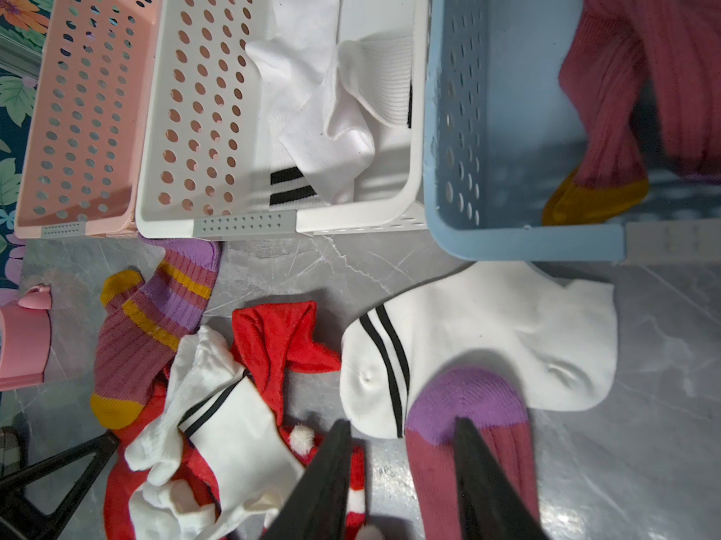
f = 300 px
Would moving the gripper left take it away from the white sock at pixel (495, 317)? Return JSON.

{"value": true}

Moving the blue basket at pixel (504, 130) toward the white sock at pixel (495, 317): up or down, as seen in the picture? Return JSON.

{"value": "down"}

From the camera's perspective, does the blue basket at pixel (504, 130) sit right or left of the hand? Return JSON.

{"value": "right"}

